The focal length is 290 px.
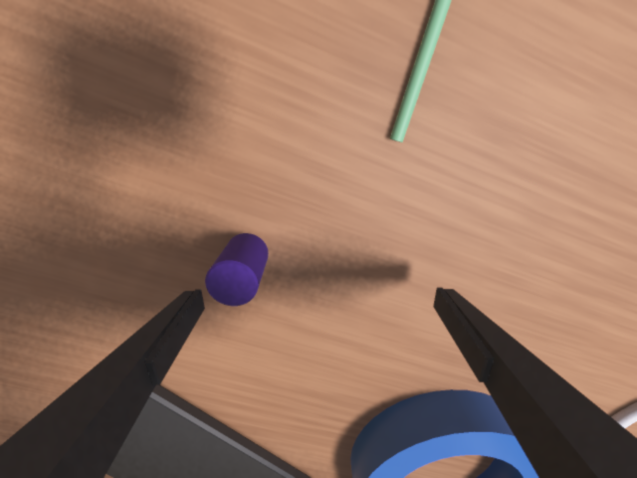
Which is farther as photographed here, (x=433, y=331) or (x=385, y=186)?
(x=433, y=331)

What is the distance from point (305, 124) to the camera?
10.9 centimetres

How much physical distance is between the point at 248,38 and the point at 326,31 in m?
0.027

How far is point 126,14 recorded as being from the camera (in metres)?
0.095

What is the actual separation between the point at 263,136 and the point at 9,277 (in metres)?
0.131

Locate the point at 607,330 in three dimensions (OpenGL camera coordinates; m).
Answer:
(0.150, -0.047, -0.148)

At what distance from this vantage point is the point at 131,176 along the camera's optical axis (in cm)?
11.4

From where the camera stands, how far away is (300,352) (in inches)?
5.80

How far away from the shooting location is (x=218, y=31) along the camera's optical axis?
0.319ft

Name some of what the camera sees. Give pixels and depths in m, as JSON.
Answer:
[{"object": "cylinder", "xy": [238, 270], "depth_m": 0.098}, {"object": "phone", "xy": [191, 446], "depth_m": 0.158}]

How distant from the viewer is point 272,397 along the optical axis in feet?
0.519

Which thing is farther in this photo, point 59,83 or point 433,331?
point 433,331

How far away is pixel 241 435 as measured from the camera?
166 mm

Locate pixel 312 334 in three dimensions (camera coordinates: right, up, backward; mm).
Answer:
(-3, -48, -144)

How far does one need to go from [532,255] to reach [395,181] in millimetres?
75

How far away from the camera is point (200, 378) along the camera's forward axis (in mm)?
152

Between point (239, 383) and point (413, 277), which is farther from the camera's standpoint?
point (239, 383)

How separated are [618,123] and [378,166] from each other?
0.095 m
